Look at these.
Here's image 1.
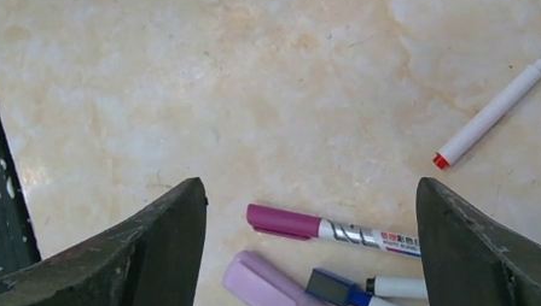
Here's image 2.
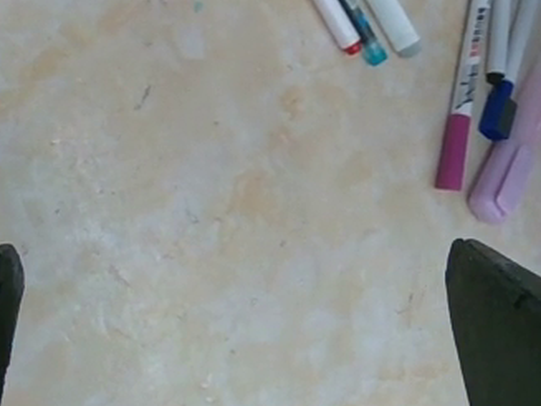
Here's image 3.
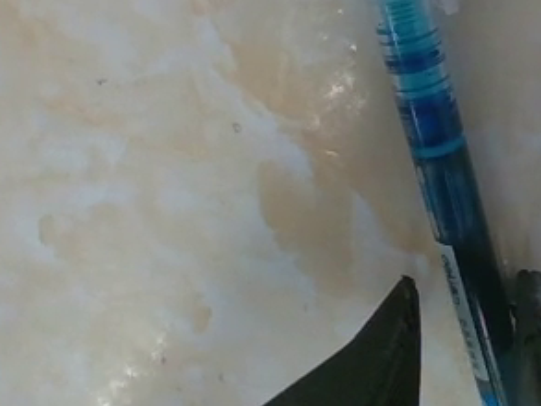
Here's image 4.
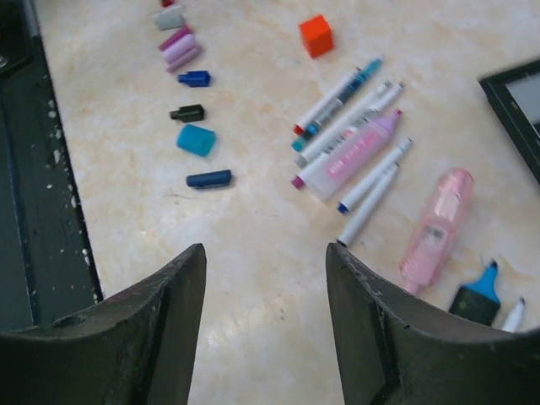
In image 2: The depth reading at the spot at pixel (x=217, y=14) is 29.8 cm.
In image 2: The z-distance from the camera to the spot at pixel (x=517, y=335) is 11.5 cm.
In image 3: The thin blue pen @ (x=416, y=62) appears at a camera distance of 12.6 cm.
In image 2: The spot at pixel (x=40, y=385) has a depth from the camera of 25.2 cm.
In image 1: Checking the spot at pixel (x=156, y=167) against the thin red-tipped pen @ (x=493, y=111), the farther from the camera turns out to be the spot at pixel (x=156, y=167).
